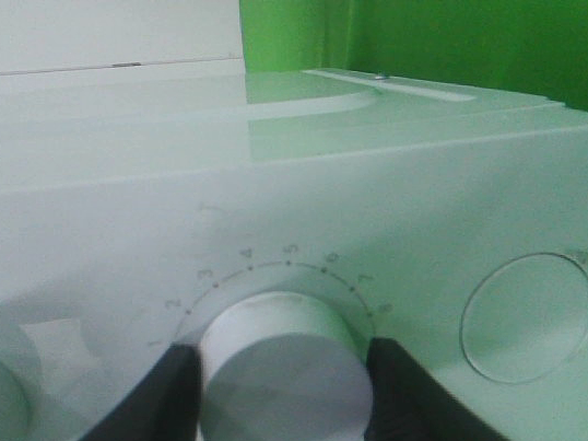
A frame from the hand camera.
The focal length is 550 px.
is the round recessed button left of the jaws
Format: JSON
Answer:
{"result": false}
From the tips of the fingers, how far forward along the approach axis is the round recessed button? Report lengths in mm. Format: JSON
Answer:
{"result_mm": 14}
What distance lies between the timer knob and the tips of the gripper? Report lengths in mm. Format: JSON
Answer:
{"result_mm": 13}
